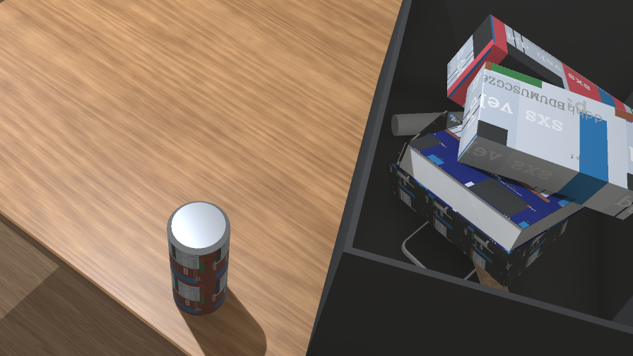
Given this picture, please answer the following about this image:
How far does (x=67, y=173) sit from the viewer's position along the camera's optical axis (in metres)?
0.711

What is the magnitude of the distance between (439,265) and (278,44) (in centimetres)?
37.5

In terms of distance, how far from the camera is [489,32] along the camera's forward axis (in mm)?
627

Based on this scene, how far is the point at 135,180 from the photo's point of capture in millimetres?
718

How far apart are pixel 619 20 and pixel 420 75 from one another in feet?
0.780

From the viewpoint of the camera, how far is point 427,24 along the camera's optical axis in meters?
0.767

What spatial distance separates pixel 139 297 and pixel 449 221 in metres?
0.323

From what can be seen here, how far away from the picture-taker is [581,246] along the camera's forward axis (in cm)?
74.6

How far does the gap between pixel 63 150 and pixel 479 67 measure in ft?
1.511

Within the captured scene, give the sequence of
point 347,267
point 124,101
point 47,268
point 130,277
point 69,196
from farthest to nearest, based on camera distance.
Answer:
point 47,268 > point 124,101 > point 69,196 > point 130,277 > point 347,267

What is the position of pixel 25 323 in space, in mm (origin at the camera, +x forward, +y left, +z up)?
(1351, 609, -304)

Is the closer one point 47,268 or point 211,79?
point 211,79

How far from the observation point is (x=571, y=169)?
0.554 meters

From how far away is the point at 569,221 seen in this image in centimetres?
76.5

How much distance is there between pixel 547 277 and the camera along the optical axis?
71.6 centimetres

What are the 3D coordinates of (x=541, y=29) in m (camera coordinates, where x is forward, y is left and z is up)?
(0.735, -0.256, 0.169)

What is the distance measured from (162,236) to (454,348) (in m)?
0.325

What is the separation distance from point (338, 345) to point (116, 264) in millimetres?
244

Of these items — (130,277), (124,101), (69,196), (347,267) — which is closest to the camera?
(347,267)

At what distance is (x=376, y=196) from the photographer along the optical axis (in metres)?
0.748

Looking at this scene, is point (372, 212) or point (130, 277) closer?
point (130, 277)

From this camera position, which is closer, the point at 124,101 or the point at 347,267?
the point at 347,267

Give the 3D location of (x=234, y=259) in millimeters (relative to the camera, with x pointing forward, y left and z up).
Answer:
(679, 86, -86)
